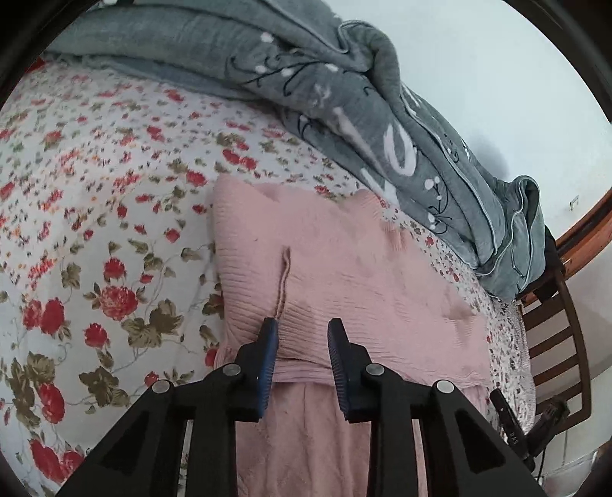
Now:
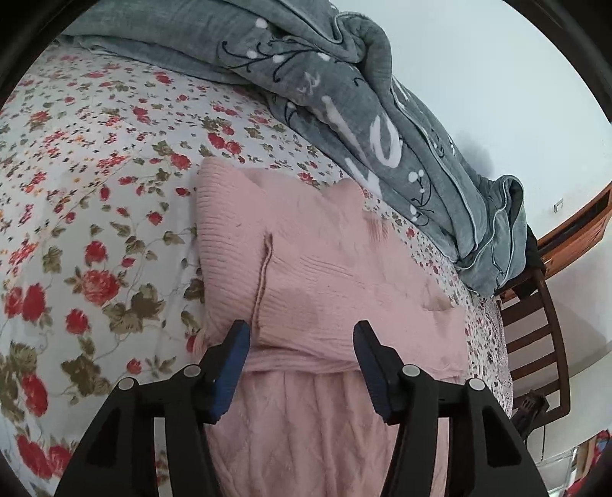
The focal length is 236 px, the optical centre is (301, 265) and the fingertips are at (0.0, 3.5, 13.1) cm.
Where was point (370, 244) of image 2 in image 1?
[389, 255]
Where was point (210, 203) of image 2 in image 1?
[226, 219]
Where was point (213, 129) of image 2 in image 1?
[227, 145]
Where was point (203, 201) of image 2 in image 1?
[219, 217]
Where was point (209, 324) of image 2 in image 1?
[230, 337]
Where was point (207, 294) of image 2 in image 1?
[226, 307]
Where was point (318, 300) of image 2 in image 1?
[336, 312]
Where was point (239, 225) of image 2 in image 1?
[256, 240]
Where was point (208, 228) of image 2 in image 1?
[225, 243]
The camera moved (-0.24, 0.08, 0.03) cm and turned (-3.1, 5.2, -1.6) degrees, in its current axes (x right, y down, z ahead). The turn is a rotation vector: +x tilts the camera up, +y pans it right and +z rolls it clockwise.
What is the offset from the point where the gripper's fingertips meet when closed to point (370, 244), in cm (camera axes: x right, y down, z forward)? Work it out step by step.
Same point in image 1: (389, 255)
Lens distortion: small
With the camera's turn undone = (389, 255) rotated by (3.1, -5.2, 1.6) degrees = (366, 245)
Disparity in x = 366 - 370 = -4 px, too small to triangulate
Estimated depth ~ 27.7 cm
Right of the camera ~ 8.3 cm
Down from the camera ~ -2.6 cm
Offset = (right, down, depth) - fingertips = (8.3, -2.6, 27.7) - (0.0, 3.5, 13.1) = (8.3, -6.1, 14.6) cm
Is that point where the fingertips would close? no
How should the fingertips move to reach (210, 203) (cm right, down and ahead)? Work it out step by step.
Same point in image 1: (226, 219)
Lens distortion: small
With the camera's turn undone = (226, 219) rotated by (3.1, -5.2, 1.6) degrees = (202, 201)
Disparity in x = 202 - 210 = -8 px, too small to triangulate
Estimated depth ~ 13.4 cm
Right of the camera ~ -5.6 cm
Down from the camera ~ -3.8 cm
Offset = (right, down, depth) - fingertips = (-5.6, -3.8, 13.4) - (0.0, 3.5, 13.1) = (-5.6, -7.3, 0.3) cm
Is that point where the fingertips would close? no
